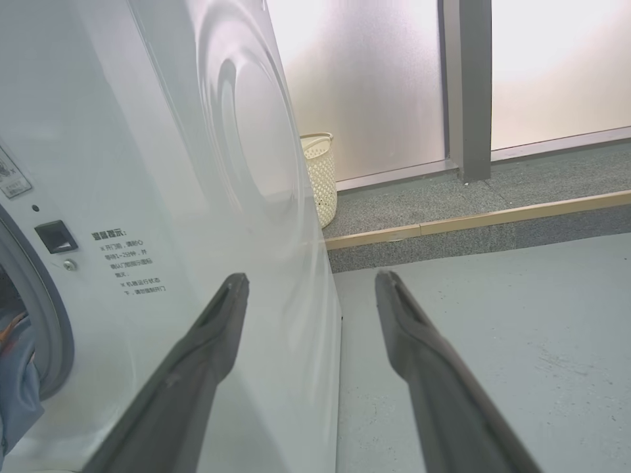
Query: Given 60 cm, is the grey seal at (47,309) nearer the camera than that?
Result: Yes
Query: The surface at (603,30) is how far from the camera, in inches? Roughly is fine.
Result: 35 in
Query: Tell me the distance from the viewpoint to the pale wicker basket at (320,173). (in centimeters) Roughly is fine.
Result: 87 cm
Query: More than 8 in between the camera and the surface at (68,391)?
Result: Yes
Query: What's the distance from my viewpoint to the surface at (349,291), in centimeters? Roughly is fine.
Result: 88 cm
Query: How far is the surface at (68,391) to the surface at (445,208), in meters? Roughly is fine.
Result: 0.89 m
